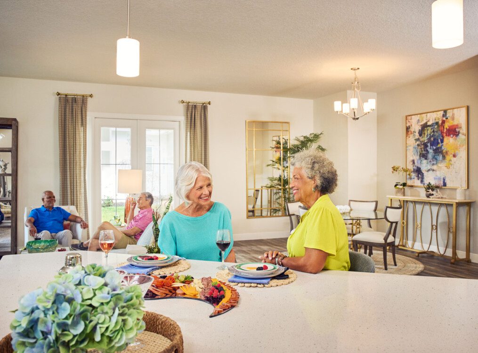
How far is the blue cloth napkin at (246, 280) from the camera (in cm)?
155.6
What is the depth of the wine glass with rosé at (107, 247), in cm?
162.5
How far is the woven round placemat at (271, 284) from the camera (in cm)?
159.6
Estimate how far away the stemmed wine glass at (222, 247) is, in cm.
183.5
